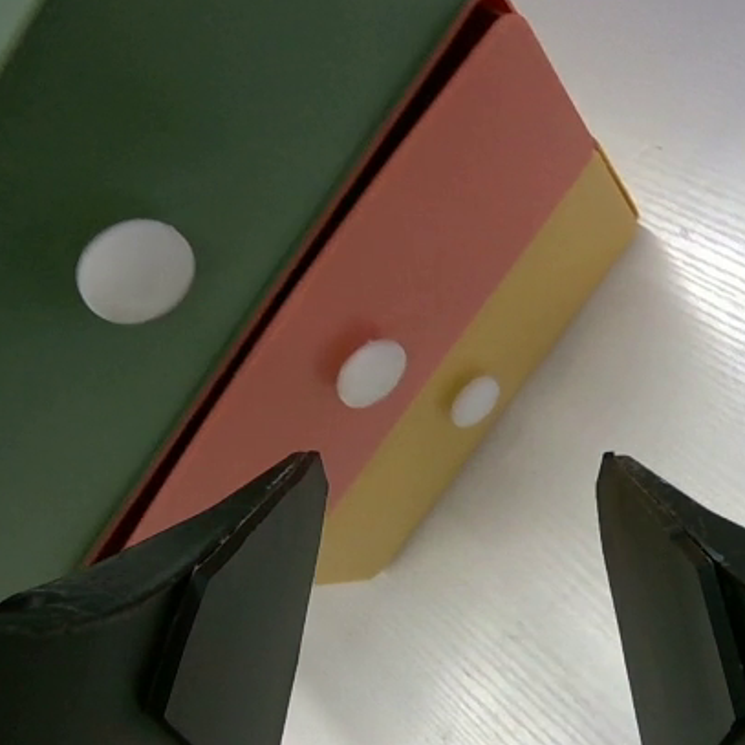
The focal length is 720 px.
Measuring sideways from the green drawer located at column 200, row 83, which edge of the frame, left or right, could a ruler reach only in the longest distance?
A) left B) right
Answer:
B
Tapping the orange-red drawer located at column 502, row 143 on its left edge sends it which way, away from the centre or toward the centre of the image?
A) away from the centre B) toward the centre
Answer:
A
Which way should the gripper drift, right or left, to bump into the green drawer located at column 200, row 83?
A) right B) left
Answer:
B
